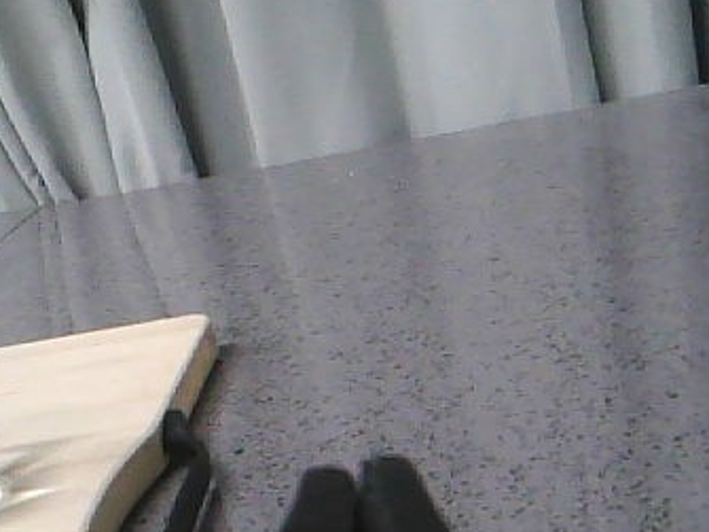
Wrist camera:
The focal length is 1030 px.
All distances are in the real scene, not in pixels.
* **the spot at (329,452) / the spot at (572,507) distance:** 8.9 cm.
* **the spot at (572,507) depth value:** 28.8 cm.
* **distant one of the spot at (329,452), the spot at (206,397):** The spot at (206,397).
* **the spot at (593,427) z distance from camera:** 32.5 cm.
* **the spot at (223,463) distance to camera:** 35.3 cm.
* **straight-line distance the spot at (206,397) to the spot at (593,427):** 15.5 cm.
